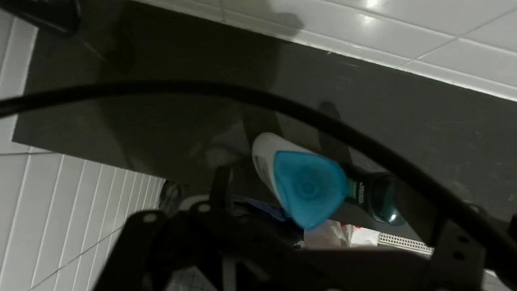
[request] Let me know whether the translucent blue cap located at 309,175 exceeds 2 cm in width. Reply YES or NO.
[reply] YES
